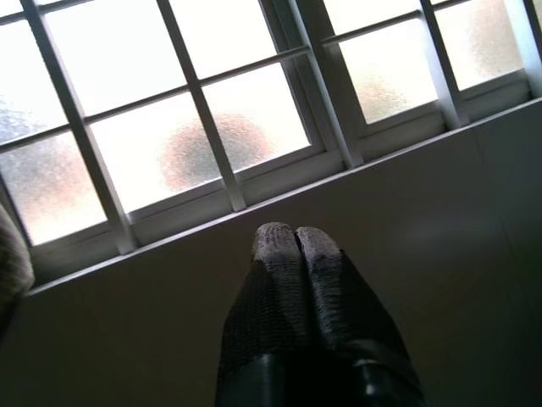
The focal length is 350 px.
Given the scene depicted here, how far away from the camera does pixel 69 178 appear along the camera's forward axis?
1.555ft

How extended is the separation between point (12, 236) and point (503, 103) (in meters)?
0.72

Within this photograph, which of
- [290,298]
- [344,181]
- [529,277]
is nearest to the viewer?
[290,298]

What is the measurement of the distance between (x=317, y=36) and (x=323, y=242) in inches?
18.38

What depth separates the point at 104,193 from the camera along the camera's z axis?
0.44 metres

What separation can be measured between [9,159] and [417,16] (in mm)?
615

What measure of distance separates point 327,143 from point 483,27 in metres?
0.33

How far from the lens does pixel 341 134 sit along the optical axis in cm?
48.6

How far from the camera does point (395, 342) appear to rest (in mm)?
61

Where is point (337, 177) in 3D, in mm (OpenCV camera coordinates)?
(79, -32, 431)

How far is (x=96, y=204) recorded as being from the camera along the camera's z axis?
1.570 ft

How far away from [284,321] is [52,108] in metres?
0.53

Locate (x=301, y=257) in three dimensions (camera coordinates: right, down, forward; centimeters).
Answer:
(0.6, 1.2, 7.6)

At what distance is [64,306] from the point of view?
15.39 inches

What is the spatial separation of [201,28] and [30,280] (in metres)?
0.39

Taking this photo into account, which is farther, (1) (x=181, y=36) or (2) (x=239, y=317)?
(1) (x=181, y=36)

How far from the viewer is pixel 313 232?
8.9cm

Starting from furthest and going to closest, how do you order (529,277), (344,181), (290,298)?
1. (529,277)
2. (344,181)
3. (290,298)

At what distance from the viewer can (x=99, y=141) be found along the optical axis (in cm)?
47.1

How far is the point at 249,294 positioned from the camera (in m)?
0.07

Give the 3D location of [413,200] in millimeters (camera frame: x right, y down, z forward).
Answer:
(182, -3, 448)

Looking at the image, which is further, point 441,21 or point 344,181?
point 441,21
